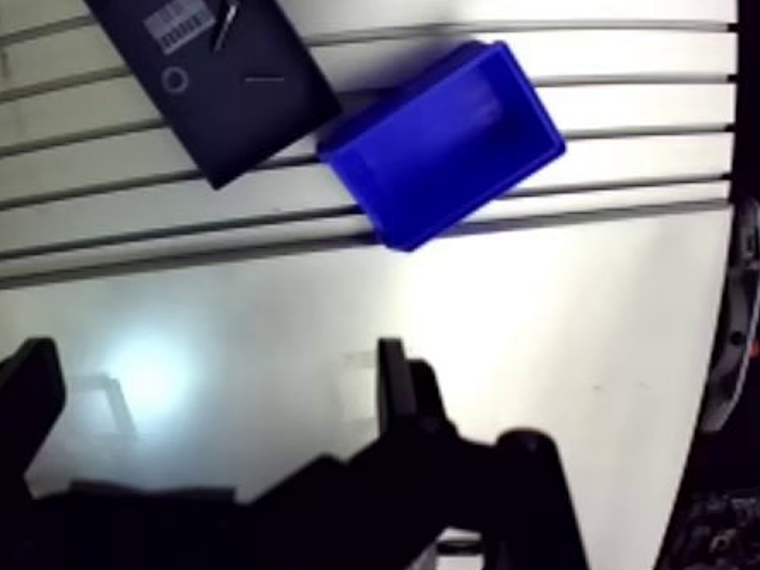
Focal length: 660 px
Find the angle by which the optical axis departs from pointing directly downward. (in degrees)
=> 24 deg
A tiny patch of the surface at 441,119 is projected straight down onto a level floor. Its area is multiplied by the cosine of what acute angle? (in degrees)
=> 1 deg
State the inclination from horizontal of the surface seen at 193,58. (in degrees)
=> 2 deg
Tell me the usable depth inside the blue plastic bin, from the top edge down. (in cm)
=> 7.3 centimeters
